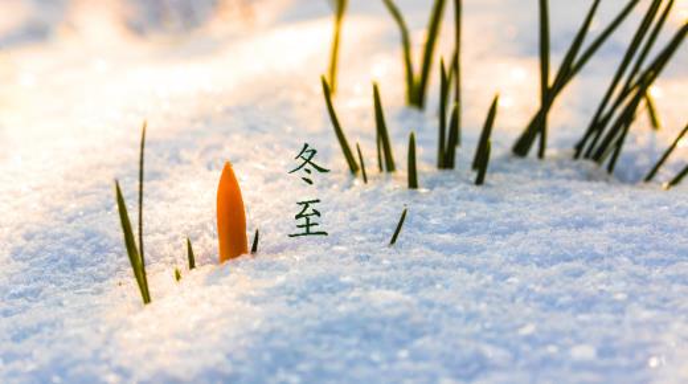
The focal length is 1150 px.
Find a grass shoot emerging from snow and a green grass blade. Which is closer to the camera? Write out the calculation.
Grass shoot emerging from snow: at (339, 129), depth ~ 57.4 cm
Green grass blade: at (140, 201), depth ~ 46.3 cm
Depths: 46.3 < 57.4
Answer: green grass blade
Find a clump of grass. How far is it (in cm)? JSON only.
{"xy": [129, 232], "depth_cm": 46.5}
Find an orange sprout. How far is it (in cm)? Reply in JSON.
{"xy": [230, 216], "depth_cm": 48.5}
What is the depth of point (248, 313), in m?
0.455
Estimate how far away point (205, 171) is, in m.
0.618
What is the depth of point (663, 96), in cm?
73.5
